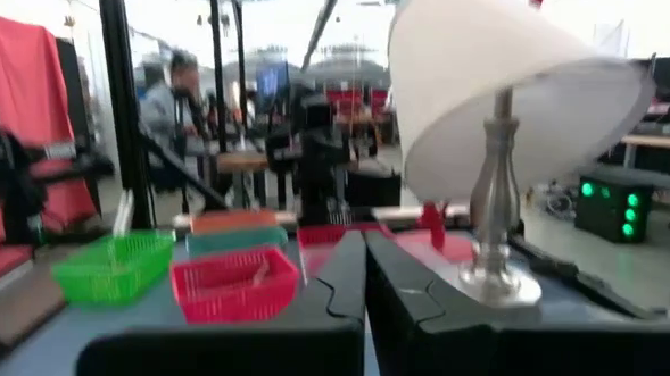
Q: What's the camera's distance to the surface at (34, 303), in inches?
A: 19.7 in.
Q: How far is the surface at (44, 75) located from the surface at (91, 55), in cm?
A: roughly 58.7 cm
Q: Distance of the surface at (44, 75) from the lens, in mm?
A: Depth: 2968 mm.
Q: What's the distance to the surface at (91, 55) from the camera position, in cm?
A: The surface at (91, 55) sits about 344.1 cm away.
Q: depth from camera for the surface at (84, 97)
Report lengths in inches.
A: Its depth is about 131.9 in.
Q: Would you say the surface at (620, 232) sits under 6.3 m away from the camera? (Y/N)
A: Y
